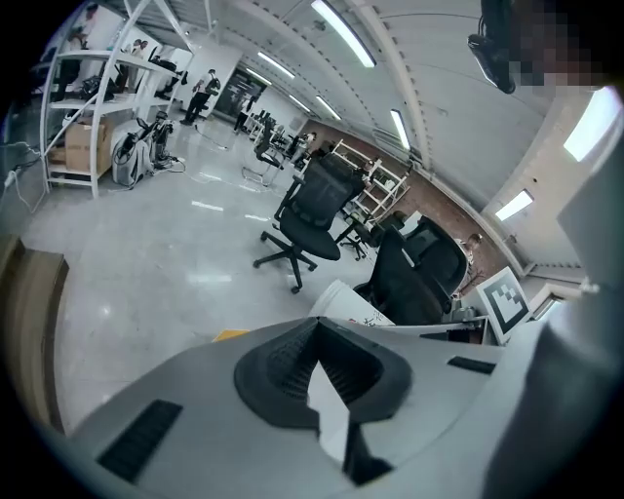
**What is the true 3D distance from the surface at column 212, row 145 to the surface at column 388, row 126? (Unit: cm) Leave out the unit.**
446.3

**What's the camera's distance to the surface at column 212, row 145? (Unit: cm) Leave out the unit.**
232.0

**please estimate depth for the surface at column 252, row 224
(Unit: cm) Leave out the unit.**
149.4

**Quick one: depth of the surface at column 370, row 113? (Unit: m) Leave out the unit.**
3.236

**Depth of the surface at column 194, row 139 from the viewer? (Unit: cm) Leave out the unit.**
203.7

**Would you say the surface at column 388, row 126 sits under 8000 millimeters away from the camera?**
yes

